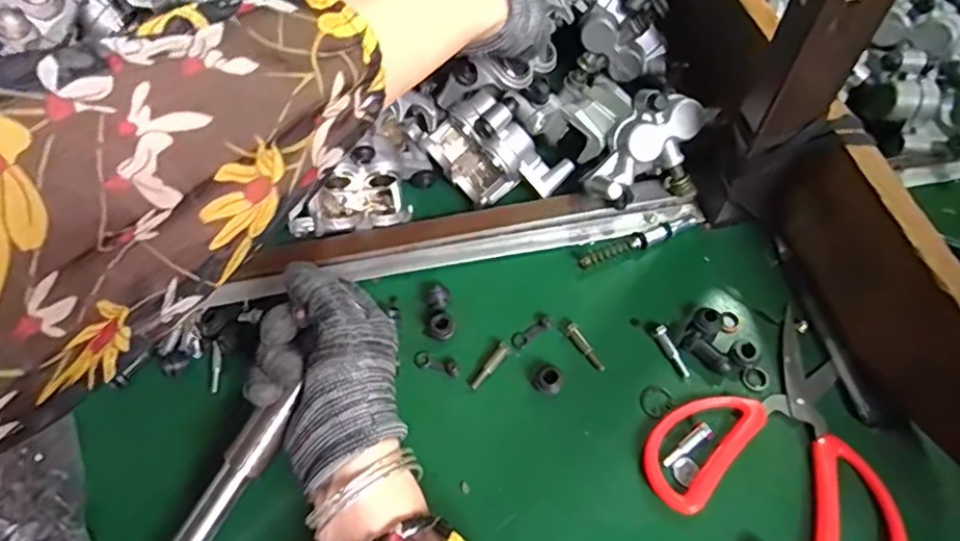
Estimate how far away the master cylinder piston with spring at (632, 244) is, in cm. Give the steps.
Edges: (577, 264), (699, 219)
Physical size: about 9.2 cm
Apparent size = sqrt((699 - 577)^2 + (264 - 219)^2) = 130 px
Focal length: about 610 px
Depth = focal length * physical size / apparent size = 610 * 9.2 / 130 = 43.2 cm
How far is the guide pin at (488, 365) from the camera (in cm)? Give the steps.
Edges: (509, 342), (472, 389)
Physical size: about 3.8 cm
Apparent size = sqrt((509 - 472)^2 + (389 - 342)^2) = 60 px
Depth = focal length * physical size / apparent size = 610 * 3.8 / 60 = 38.6 cm
